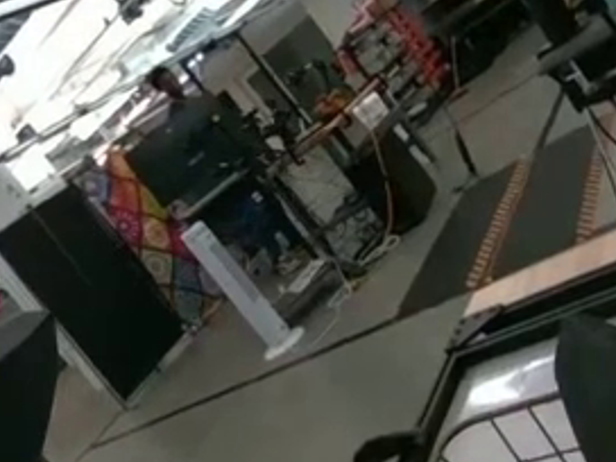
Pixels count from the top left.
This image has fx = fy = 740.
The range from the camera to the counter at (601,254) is 0.82m.
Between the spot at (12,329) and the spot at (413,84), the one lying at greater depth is the spot at (413,84).
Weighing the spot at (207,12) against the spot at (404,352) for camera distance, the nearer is the spot at (404,352).
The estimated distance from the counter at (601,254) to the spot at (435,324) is 2.20m.
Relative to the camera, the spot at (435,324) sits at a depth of 2.98m.
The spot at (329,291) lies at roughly 4.22m from the camera.
